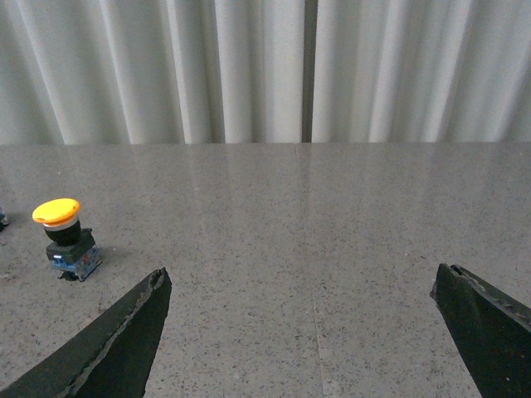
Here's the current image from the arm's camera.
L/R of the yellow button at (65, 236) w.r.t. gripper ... left
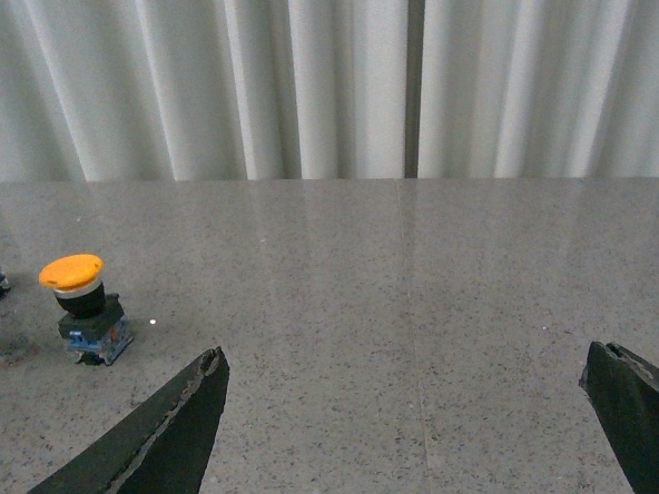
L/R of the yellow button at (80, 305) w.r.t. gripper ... left
